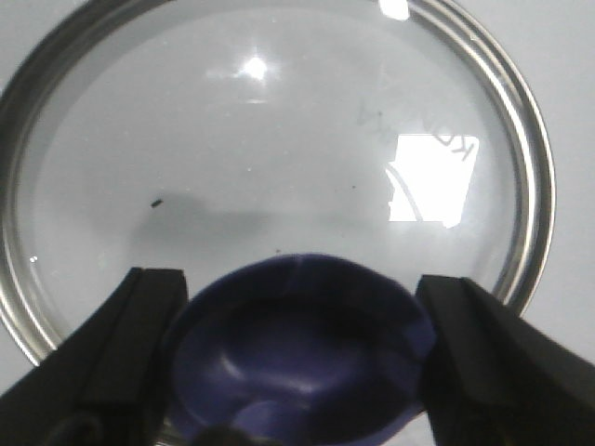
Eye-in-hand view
**If you stretched a string from the spot at (524,179) straight to the spot at (358,133), how long would it be? In meters, please. No need to be exact. Just the number.**
0.06

**Determine the distance from the spot at (490,399) to the spot at (234,338). In meters, please. No need to be exact. Just the number.**
0.05

**is the spot at (231,100) further away than 0.09m from cam
Return a boolean.**
true

